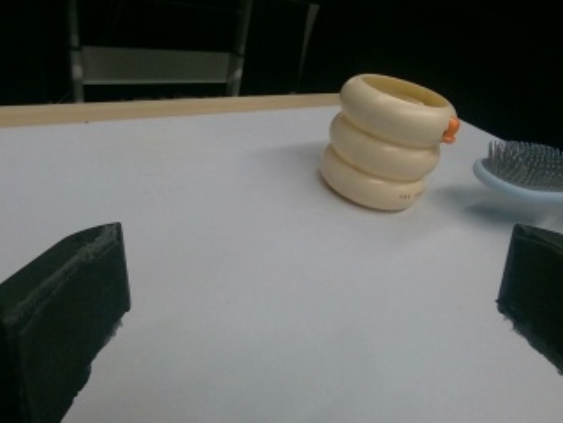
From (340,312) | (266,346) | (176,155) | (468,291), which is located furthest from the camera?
(176,155)

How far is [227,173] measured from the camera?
1.142ft

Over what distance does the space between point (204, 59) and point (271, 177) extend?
1.616 meters

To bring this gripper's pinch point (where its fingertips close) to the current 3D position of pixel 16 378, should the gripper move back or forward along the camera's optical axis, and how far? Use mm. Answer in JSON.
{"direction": "back", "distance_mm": 59}

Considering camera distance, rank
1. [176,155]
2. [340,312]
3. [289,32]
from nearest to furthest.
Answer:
[340,312] < [176,155] < [289,32]

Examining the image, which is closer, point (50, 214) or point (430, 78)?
point (50, 214)

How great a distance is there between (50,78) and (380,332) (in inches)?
61.06

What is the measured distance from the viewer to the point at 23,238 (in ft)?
0.765

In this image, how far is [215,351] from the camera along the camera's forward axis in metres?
0.199

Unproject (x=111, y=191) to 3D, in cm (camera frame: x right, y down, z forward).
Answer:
(-12.9, -1.5, 29.0)

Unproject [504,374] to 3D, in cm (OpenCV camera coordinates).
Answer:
(13.4, 9.8, 22.8)

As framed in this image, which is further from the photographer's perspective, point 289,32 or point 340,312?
point 289,32

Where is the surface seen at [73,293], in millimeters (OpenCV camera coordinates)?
(-37, 14, 67)

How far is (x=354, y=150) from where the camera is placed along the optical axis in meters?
0.325

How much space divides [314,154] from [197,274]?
0.223 metres

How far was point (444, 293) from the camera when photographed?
277 mm

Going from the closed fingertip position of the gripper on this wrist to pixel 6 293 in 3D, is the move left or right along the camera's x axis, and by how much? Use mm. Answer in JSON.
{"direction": "left", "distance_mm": 51}

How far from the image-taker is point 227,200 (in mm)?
314

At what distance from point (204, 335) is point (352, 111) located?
212mm

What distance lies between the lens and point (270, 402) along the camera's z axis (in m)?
0.183

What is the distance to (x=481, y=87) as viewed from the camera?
125.9 centimetres

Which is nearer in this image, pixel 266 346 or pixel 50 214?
pixel 266 346

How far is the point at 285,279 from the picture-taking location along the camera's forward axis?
25.4 cm

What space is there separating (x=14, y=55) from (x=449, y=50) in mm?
1412

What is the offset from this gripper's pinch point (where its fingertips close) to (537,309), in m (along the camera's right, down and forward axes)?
(0.046, 0.013, -0.032)

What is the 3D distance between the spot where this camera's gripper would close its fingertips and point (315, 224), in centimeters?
20.0

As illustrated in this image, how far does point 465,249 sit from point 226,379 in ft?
0.793
